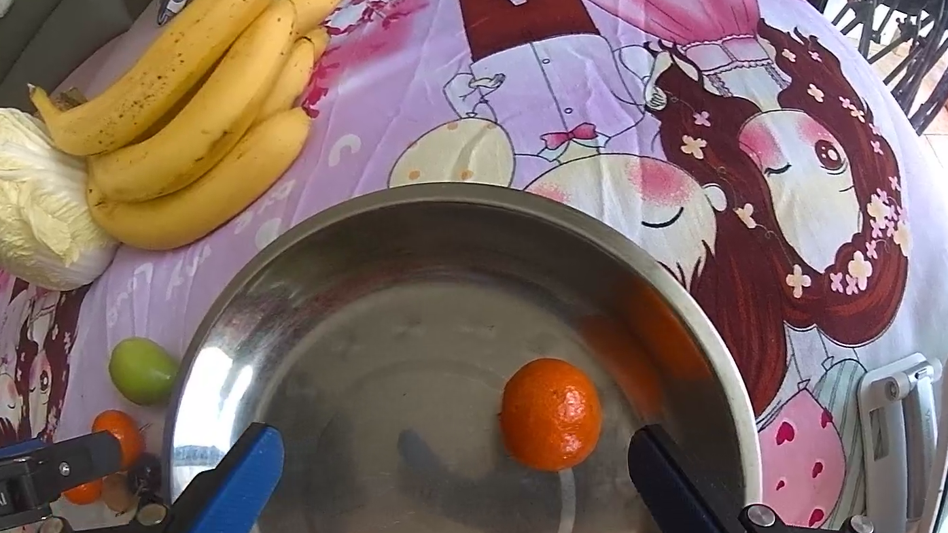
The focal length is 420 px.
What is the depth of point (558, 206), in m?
0.140
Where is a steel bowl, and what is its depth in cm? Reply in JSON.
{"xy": [374, 334], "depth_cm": 17.7}
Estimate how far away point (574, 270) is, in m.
0.145
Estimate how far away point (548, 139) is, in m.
0.180
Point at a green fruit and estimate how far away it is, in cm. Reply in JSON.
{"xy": [140, 368], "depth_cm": 17.6}
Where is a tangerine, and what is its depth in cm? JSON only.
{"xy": [552, 414], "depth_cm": 12.1}
